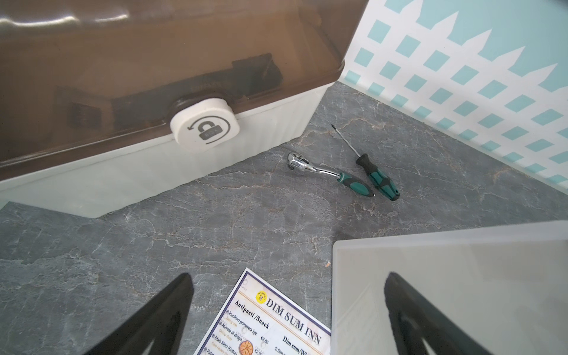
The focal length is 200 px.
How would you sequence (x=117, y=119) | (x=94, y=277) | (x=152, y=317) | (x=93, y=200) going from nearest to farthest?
(x=152, y=317) → (x=117, y=119) → (x=93, y=200) → (x=94, y=277)

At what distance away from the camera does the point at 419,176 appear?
1.231 feet

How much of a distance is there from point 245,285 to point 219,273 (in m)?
0.03

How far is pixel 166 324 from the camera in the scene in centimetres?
7.9

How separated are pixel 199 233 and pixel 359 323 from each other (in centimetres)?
21.0

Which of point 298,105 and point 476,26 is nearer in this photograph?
point 298,105

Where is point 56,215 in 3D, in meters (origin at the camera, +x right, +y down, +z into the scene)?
(-0.270, 0.047, 0.233)

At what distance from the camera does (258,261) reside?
261mm

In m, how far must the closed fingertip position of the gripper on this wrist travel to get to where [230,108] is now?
0.13

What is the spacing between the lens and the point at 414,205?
1.144 feet

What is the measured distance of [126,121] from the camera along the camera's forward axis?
0.447ft

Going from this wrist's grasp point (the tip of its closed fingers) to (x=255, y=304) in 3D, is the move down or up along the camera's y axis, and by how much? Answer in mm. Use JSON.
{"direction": "down", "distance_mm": 100}

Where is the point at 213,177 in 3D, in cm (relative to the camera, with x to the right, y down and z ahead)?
(-10.6, 0.7, 29.0)

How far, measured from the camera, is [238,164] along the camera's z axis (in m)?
0.30

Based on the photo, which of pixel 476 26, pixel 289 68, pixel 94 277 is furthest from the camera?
pixel 476 26

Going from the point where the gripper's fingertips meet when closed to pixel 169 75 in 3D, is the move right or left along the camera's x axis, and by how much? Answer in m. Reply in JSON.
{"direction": "left", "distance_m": 0.074}

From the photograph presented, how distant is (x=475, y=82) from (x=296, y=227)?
43.2 cm

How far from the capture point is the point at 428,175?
0.38 meters

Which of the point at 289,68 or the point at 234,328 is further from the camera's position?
the point at 234,328

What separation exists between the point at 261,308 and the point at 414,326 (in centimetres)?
21.1

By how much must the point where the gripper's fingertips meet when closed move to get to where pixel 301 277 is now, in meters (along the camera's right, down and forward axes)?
(0.019, 0.081, 0.169)

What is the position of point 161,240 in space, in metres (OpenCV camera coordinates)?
(-0.155, 0.079, 0.246)

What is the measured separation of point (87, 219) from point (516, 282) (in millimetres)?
397

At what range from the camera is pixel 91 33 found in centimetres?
9.3

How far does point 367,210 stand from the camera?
12.74 inches

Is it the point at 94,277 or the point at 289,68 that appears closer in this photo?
the point at 289,68

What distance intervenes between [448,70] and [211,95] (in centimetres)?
45.3
